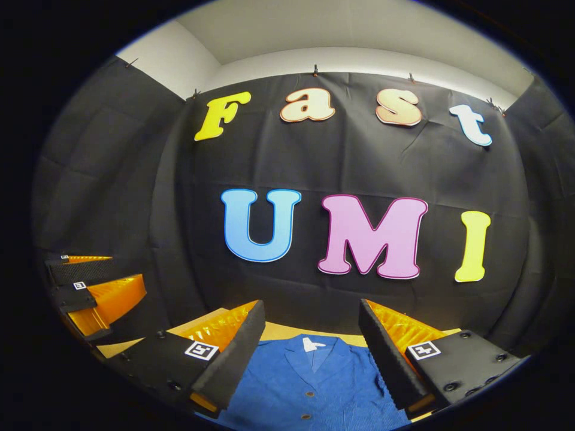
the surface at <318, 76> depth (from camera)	701 millimetres.
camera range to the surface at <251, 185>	748 millimetres.
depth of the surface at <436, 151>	524 millimetres.
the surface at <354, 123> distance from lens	630 millimetres.
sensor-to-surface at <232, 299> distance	806 millimetres.
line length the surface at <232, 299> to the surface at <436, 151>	1145 millimetres.
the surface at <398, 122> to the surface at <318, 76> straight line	479 millimetres.
